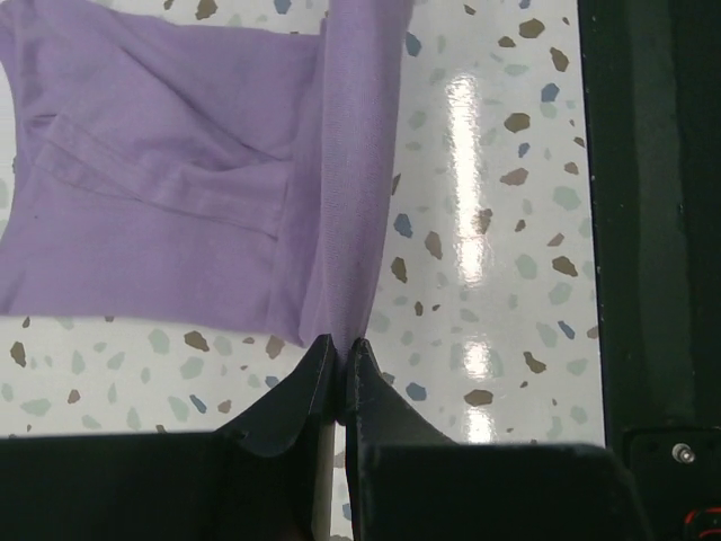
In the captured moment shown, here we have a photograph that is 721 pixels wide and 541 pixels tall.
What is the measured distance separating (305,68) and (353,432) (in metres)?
0.31

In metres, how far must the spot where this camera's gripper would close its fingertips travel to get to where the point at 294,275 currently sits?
0.18

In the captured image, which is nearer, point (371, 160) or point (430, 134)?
point (371, 160)

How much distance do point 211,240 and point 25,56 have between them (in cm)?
19.9

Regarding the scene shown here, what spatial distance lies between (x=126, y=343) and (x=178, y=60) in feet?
0.70

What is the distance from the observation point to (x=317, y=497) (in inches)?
2.69

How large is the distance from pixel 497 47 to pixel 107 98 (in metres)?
0.29

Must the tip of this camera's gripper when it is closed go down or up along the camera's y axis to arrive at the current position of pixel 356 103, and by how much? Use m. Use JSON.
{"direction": "up", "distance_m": 0.093}

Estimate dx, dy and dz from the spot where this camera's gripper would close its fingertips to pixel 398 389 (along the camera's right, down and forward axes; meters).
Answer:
(0.030, 0.059, 0.171)

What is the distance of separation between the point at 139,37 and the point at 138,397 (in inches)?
10.57

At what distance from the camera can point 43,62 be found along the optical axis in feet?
1.07

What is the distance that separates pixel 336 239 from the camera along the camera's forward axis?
0.555ft

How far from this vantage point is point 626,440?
310mm

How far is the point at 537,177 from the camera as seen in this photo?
32.0cm

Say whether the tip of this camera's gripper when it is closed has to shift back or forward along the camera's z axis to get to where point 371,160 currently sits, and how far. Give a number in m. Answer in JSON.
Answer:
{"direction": "forward", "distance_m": 0.028}

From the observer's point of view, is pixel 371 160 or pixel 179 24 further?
pixel 179 24

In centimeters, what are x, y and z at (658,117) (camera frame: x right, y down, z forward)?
(21.0, -11.3, 31.4)

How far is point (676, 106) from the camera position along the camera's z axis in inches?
12.33

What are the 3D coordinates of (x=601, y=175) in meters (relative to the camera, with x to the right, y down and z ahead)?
(0.170, -0.072, 0.317)

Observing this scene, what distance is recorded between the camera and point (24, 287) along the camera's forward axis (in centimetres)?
32.4

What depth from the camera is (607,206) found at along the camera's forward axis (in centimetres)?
31.7

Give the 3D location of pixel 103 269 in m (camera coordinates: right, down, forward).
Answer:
(-0.197, -0.003, 0.324)

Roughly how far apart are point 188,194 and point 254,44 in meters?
0.12

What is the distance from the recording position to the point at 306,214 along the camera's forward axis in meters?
0.32

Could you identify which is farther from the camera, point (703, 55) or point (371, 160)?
point (703, 55)
